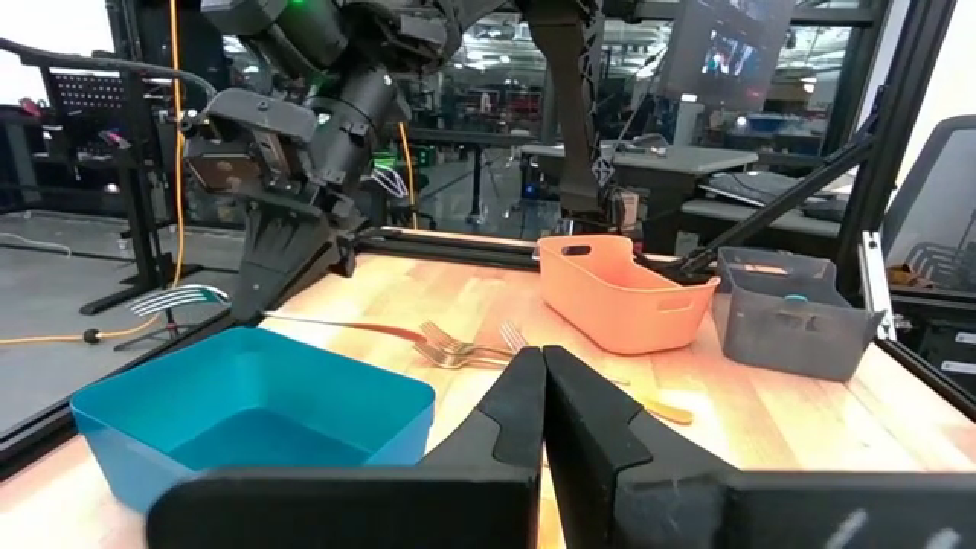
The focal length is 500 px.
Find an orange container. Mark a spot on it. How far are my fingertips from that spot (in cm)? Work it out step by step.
Where the fingertips would meet: pixel (538, 365), depth: about 11.0 cm
Orange container: pixel (638, 313), depth: about 49.7 cm
Forward = object depth - fingertip depth = 49.7 - 11.0 = 38.7 cm
Right of the fingertips: about 13.7 cm
Down from the fingertips: about 1.5 cm
Total distance = sqrt(forward^2 + right^2 + down^2) = sqrt(38.7^2 + 13.7^2 + 1.5^2) = 41.1 cm
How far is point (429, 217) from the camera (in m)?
3.633
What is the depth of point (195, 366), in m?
0.355
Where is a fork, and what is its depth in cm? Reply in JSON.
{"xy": [438, 336], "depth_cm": 53.0}
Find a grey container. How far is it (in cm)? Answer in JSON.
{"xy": [795, 330], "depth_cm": 48.7}
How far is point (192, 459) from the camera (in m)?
0.334
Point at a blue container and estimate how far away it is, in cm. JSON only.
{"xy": [249, 398], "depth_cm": 39.2}
